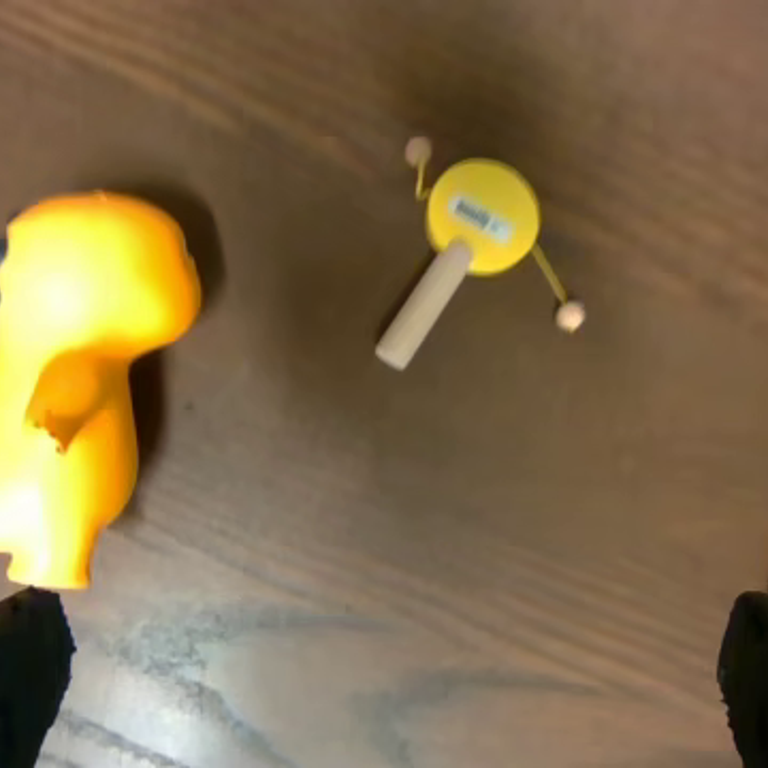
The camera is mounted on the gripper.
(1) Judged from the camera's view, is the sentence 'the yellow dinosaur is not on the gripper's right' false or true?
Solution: True.
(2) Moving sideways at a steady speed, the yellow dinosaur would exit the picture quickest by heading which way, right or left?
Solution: Left.
